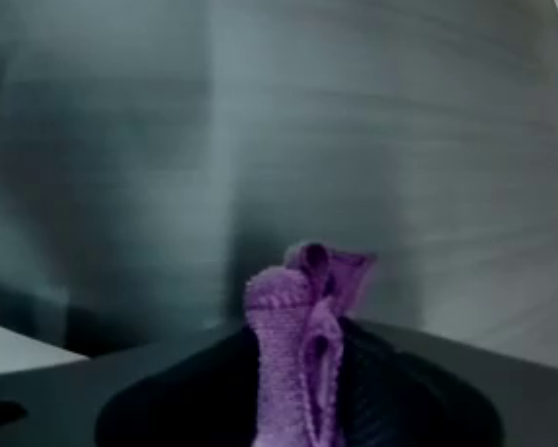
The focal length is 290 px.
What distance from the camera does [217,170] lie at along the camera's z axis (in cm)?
16.6

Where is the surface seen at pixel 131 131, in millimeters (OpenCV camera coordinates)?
(-85, -50, 153)

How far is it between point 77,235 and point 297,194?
0.13 m

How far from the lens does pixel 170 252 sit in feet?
0.53

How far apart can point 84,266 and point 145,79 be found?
0.369 ft

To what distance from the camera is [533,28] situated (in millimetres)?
237

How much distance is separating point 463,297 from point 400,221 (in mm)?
93

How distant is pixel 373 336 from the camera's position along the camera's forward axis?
92 millimetres

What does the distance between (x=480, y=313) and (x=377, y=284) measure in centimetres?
11.7

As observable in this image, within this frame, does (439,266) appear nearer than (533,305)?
Yes

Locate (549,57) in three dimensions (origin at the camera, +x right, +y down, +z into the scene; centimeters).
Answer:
(34.0, -19.8, 24.5)

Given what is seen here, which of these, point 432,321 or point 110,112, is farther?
point 432,321

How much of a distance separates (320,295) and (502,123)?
253 millimetres

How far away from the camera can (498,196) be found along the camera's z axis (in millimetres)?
221

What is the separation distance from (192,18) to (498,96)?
0.28 m

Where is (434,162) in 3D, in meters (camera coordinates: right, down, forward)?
(0.118, -0.044, 0.201)

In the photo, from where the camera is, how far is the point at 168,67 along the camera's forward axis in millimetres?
155

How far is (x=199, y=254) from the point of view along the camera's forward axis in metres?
0.17

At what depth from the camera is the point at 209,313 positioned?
169 millimetres

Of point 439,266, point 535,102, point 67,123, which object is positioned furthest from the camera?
point 535,102

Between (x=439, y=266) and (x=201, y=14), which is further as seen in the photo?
(x=439, y=266)

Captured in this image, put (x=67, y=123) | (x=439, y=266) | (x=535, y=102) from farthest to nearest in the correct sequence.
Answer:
(x=535, y=102), (x=439, y=266), (x=67, y=123)

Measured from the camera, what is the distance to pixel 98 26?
14.3 cm
